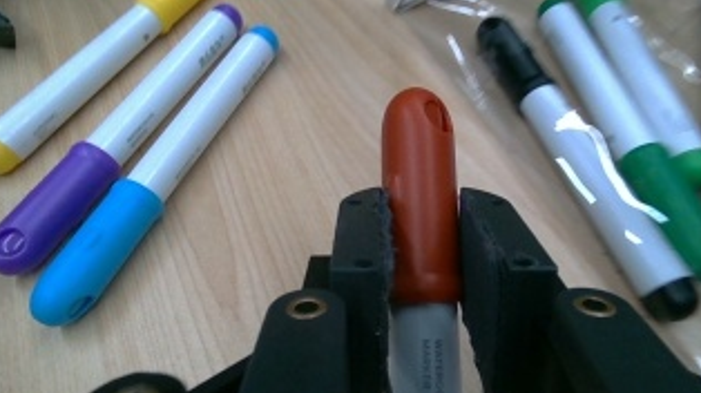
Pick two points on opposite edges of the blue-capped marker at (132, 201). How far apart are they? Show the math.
True size ≈ 13.2 cm
Edges: (43, 322), (264, 27)
Size in pixels = √((264 - 43)² + (322 - 27)²) = 369 px
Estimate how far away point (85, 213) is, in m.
0.163
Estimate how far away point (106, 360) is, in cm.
14.0
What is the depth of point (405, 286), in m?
0.093
